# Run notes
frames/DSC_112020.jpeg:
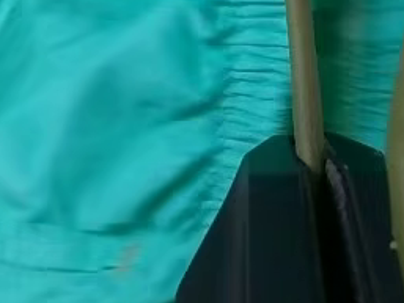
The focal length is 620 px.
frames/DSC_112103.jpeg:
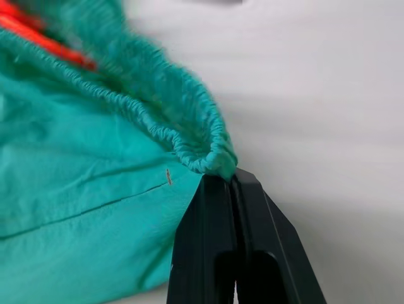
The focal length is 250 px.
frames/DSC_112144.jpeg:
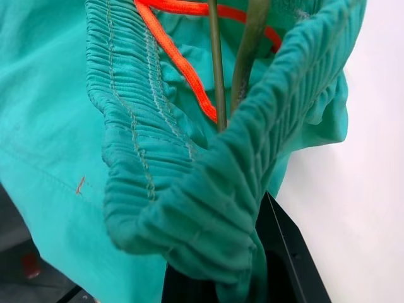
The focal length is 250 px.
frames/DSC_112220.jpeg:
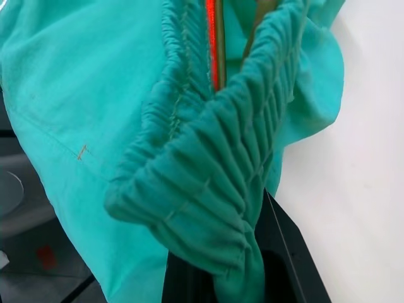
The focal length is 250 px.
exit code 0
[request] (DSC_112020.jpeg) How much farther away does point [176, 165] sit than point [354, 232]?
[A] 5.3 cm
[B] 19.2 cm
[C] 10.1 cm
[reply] [A] 5.3 cm
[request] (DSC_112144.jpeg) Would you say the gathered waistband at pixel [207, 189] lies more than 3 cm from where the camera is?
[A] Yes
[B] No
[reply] [A] Yes
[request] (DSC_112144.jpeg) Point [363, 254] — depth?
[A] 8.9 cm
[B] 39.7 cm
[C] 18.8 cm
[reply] [C] 18.8 cm
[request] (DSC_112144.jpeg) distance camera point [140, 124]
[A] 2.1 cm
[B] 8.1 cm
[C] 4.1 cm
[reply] [B] 8.1 cm
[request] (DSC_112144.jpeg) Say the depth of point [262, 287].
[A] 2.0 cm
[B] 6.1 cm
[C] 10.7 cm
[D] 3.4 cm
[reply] [B] 6.1 cm
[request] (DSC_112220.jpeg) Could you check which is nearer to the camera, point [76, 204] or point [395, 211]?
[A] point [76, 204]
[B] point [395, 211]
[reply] [A] point [76, 204]
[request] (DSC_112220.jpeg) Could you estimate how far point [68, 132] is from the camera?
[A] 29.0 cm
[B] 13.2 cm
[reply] [B] 13.2 cm
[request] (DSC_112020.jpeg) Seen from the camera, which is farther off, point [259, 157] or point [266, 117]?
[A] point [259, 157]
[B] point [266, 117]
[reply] [B] point [266, 117]
